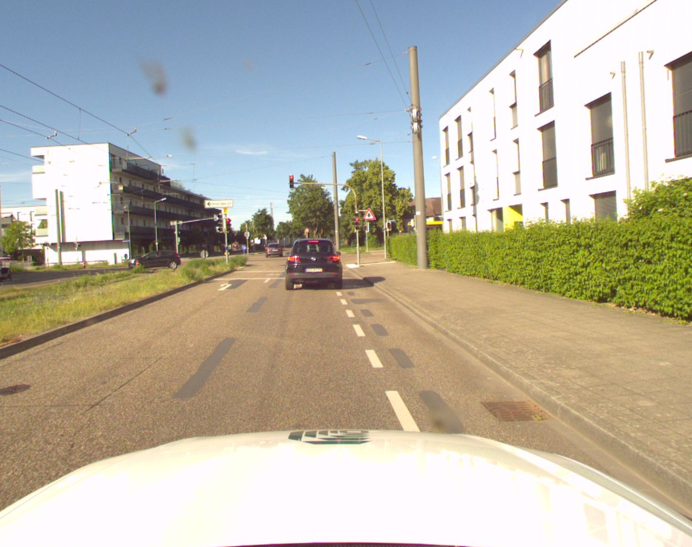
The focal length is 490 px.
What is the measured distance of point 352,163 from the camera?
74825 mm

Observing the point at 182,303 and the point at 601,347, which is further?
the point at 182,303

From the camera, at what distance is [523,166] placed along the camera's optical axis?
20.4 metres

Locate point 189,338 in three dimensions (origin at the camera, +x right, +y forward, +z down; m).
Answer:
(-2.54, 7.87, 1.01)

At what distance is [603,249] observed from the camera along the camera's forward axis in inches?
359

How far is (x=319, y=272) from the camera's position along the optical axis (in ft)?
49.9

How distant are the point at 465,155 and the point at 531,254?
54.8 ft

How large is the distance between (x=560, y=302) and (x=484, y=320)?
7.62ft

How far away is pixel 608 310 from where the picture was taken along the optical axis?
8633 mm

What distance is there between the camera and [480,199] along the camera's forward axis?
83.9 ft

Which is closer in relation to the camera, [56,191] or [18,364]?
[18,364]

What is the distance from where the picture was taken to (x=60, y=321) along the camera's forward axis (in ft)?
29.4

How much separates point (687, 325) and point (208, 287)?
13.7 metres

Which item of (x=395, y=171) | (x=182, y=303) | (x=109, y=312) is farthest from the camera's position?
(x=395, y=171)

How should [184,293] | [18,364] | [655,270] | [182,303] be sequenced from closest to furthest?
[18,364], [655,270], [182,303], [184,293]

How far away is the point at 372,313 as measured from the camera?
10.4 metres

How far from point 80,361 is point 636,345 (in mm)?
6962

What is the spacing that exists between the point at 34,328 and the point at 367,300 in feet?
24.1

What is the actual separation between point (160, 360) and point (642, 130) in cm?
1328

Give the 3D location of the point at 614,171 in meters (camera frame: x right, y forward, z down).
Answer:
(7.80, 14.63, -2.96)

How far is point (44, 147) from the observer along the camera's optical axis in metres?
64.5

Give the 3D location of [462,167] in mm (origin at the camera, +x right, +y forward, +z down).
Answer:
(6706, 28639, -6116)

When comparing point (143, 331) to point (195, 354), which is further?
point (143, 331)
